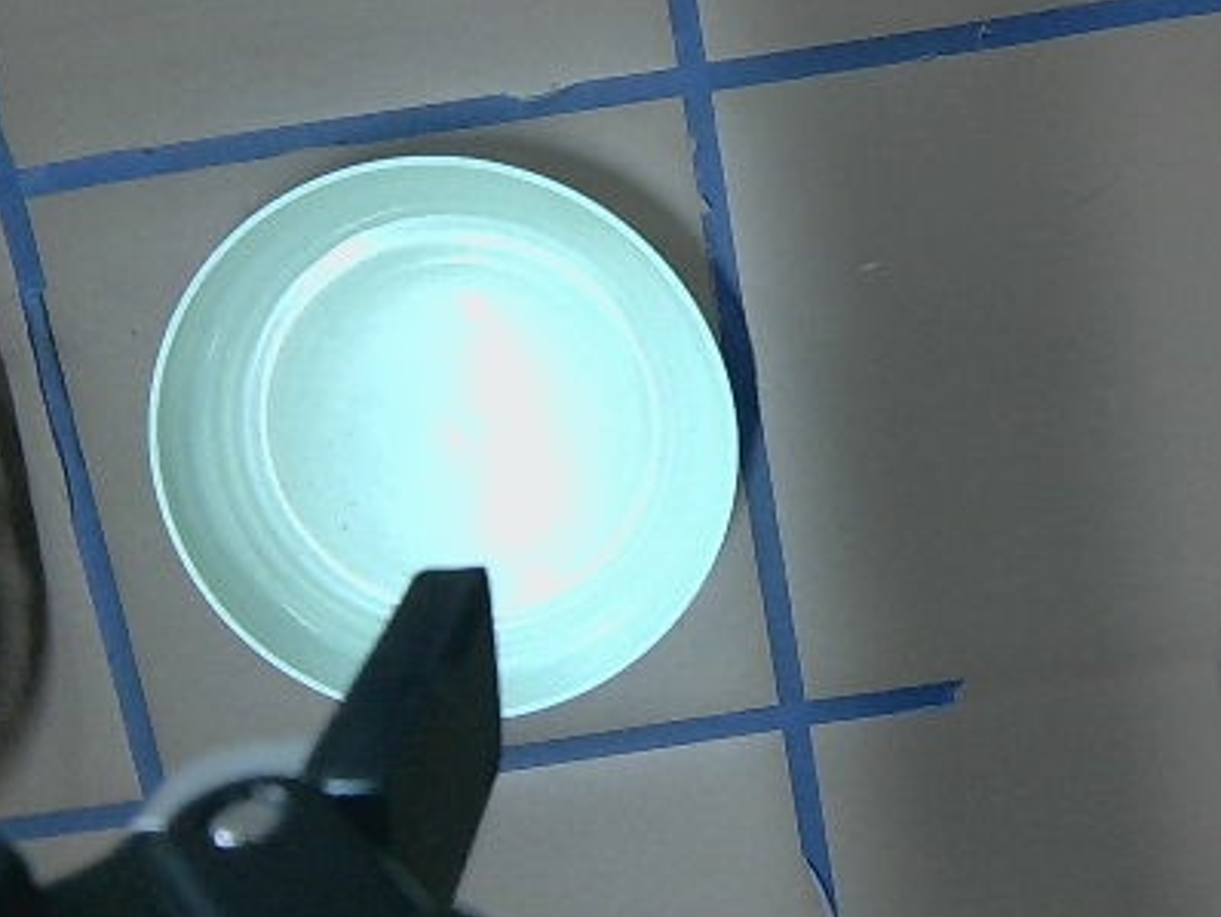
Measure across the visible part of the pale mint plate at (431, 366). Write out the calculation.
True size: about 19.5 cm
Opposite edges: (150, 400), (733, 462)
Size in pixels = sqrt((733 - 150)^2 + (462 - 400)^2) = 586 px
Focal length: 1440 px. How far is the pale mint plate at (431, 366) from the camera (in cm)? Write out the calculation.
Distance = focal length * true size / size in pixels = 1440 * 19.5 / 586 = 47.9 cm
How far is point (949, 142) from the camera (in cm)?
49.3
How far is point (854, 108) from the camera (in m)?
0.489
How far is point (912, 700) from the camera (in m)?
0.531
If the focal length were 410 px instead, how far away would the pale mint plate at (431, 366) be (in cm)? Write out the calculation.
Distance = focal length * true size / size in pixels = 410 * 19.5 / 586 = 13.6 cm
